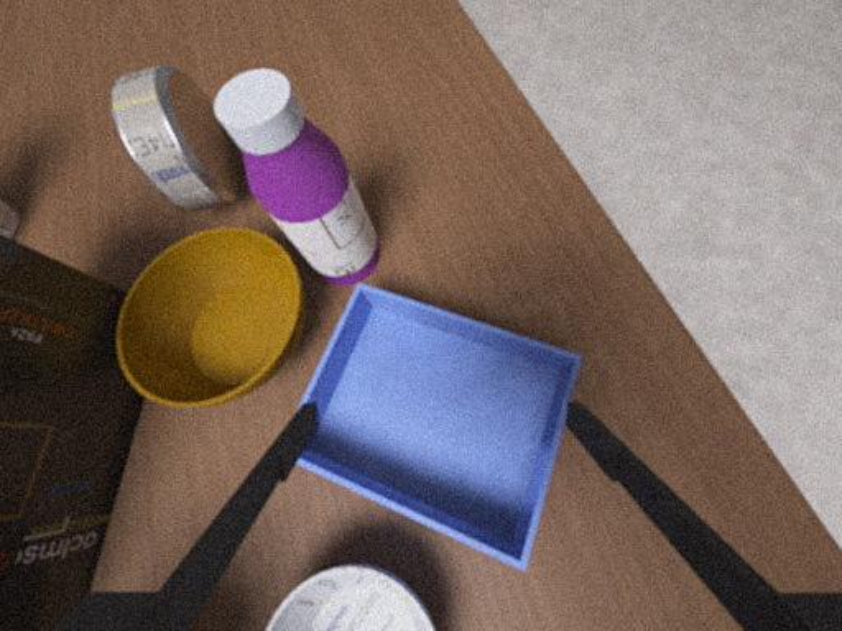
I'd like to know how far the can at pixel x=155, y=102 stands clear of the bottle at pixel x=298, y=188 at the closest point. Approx. 0.063 metres
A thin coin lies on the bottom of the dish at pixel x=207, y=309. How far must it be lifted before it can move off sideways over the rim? Approx. 0.037 metres
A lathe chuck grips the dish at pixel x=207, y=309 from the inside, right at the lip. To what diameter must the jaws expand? Approx. 0.103 metres
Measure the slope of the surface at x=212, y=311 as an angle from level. Approx. 1°
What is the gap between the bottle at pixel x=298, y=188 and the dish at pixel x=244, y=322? Approx. 0.007 metres
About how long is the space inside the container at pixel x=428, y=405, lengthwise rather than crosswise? Approx. 0.119 metres
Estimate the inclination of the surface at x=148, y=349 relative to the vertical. Approx. 20°
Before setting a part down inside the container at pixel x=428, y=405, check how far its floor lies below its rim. Approx. 0.031 metres
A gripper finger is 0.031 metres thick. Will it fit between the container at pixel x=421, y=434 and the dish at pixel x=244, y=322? Nope
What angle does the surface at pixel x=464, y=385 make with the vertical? Approx. 90°
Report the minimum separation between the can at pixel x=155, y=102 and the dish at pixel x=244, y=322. Approx. 0.032 metres
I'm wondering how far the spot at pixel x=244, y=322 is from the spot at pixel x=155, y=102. Approx. 0.134 metres
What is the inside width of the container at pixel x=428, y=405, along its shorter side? Approx. 0.093 metres
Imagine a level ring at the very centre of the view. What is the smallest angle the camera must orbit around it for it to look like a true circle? Approx. 21°
